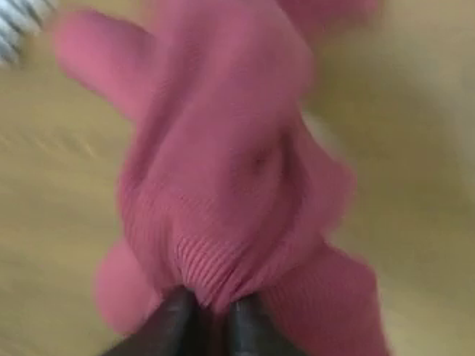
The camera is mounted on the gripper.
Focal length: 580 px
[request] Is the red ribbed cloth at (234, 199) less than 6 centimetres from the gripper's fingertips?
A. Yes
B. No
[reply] A.
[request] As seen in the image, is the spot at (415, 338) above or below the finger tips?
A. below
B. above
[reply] A.
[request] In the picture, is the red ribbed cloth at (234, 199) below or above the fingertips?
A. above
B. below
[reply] A.
